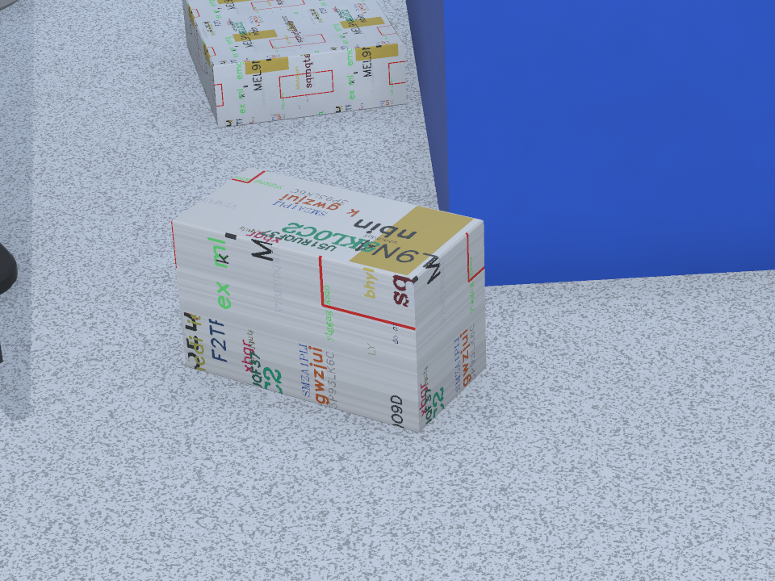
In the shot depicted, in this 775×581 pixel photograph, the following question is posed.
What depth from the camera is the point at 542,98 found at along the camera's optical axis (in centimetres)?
94.5

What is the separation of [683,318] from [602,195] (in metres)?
0.071

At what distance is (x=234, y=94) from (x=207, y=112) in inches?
1.39

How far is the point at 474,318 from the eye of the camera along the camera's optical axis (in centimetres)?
90.0

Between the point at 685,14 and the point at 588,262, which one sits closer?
the point at 685,14

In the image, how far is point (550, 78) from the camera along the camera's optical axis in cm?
94.0

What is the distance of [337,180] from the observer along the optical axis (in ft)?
3.619

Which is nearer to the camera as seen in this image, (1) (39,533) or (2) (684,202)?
(1) (39,533)

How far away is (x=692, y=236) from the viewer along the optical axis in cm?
98.4

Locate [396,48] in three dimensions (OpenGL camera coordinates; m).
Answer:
(0.005, 0.140, -1.171)

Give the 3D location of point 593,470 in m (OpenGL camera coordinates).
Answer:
(0.086, -0.075, -0.848)

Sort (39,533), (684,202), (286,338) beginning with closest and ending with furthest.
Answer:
1. (39,533)
2. (286,338)
3. (684,202)

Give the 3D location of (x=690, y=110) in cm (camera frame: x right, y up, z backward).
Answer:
(14.2, 8.4, -95.2)

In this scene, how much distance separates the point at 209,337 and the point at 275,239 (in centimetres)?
6.8

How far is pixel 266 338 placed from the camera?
0.899m

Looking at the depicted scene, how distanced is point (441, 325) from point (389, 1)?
1.680 feet

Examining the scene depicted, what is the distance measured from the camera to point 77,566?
803 mm

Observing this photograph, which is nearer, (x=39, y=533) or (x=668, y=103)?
(x=39, y=533)

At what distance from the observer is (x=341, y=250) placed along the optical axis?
0.866m

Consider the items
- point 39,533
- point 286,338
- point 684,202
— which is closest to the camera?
point 39,533

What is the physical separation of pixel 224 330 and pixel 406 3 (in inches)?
18.67

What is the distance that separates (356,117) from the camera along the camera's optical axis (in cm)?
117.6

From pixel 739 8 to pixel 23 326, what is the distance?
370mm
